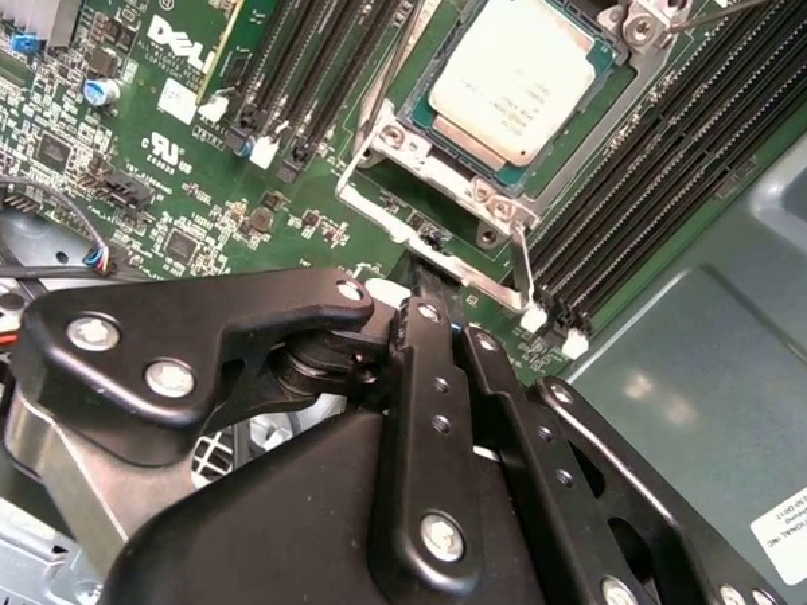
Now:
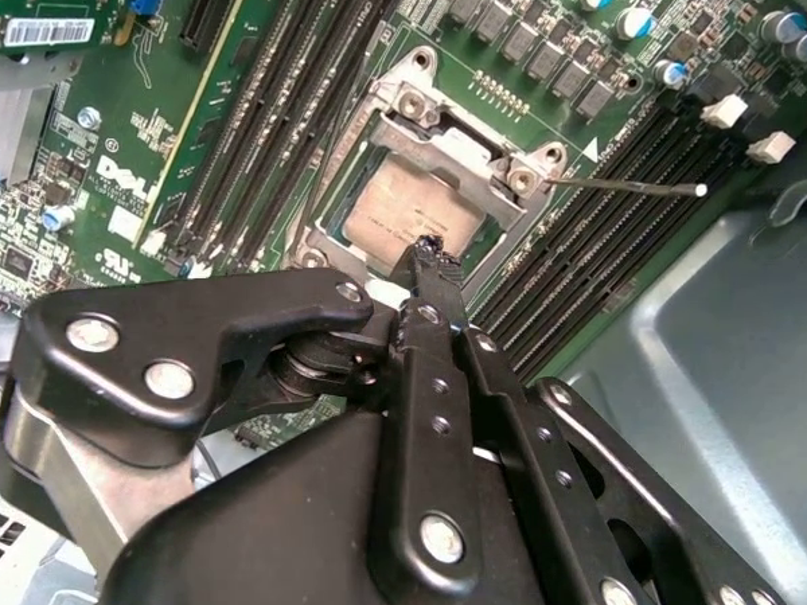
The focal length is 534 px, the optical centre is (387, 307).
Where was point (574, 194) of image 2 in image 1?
[696, 51]
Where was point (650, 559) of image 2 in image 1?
on the gripper
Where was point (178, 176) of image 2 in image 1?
[247, 23]
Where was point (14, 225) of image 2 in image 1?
[50, 105]
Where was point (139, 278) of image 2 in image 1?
[189, 169]
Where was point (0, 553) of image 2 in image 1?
hidden
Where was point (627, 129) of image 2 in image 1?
out of view
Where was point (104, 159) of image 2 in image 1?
[156, 19]
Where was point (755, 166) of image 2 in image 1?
out of view
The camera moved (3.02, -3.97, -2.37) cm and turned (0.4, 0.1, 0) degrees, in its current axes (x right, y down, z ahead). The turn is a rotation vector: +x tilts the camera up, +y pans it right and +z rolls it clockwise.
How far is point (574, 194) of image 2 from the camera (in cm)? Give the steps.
In image 1: (696, 51)
Lens distortion: small
Corrected for the turn = (696, 51) rotated by (-0.4, -0.1, 0) degrees = (694, 56)
Disparity in y = 56 − 194 = -138 px
Pixels from centre = 56 − 307 = -251 px
Depth = (focal length × move down − pixels from centre × move ahead) / disparity = (534 × (-3.97) − (-251) × (-2.37)) / (-138) = (-2119.98 − 594.87) / (-138) = -2714.85 / (-138) = 19.7 cm
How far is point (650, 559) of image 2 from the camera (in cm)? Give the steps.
In image 1: it moves with the camera, so can't triangulate
Estimated depth ≈ 9.5 cm
